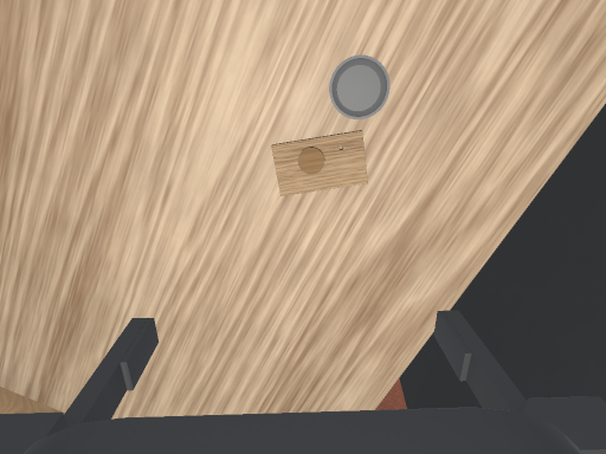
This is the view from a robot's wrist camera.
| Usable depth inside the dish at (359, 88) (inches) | 0.3 |
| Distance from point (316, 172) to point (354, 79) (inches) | 3.8 |
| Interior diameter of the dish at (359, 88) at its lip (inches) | 2.1 |
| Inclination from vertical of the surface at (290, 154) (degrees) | 90 |
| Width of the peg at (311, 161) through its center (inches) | 1.1 |
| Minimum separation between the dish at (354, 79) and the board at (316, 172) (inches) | 0.4 |
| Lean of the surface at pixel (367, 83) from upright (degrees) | 90 |
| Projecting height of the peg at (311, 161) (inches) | 0.3 |
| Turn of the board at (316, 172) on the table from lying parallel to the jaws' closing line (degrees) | 9 |
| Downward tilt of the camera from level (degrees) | 71 |
